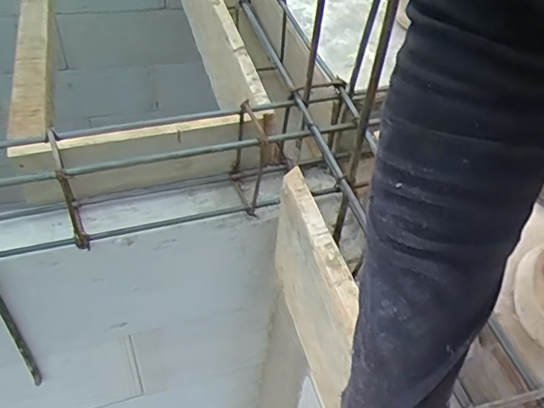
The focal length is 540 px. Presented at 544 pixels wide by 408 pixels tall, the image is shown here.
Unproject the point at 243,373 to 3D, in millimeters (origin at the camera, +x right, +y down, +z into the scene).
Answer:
(-51, 307, 968)

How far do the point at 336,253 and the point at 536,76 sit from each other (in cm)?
28.3

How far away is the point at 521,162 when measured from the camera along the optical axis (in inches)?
10.21

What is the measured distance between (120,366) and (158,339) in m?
0.09

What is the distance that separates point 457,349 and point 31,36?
0.72 meters

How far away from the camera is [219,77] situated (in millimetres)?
929

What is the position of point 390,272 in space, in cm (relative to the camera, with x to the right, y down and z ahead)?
(5.9, 3.4, 26.6)

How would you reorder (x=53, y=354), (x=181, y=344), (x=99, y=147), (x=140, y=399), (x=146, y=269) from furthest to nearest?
1. (x=140, y=399)
2. (x=181, y=344)
3. (x=53, y=354)
4. (x=146, y=269)
5. (x=99, y=147)

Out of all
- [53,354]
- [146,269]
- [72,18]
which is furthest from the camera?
[72,18]

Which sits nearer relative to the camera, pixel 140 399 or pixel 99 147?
pixel 99 147

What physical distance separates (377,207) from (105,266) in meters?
0.44

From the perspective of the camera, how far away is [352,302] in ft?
1.52

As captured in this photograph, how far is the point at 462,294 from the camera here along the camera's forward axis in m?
0.26

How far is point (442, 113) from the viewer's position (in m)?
0.25

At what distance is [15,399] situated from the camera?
0.78m

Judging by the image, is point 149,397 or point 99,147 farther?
point 149,397

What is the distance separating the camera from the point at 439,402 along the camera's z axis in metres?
0.26

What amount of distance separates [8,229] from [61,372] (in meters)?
0.27

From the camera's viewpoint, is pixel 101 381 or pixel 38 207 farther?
pixel 101 381

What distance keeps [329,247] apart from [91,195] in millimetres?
310

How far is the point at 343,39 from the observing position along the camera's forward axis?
0.74 meters

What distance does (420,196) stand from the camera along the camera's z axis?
25.8 cm

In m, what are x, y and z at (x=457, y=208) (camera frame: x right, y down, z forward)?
(0.087, 0.002, 0.253)
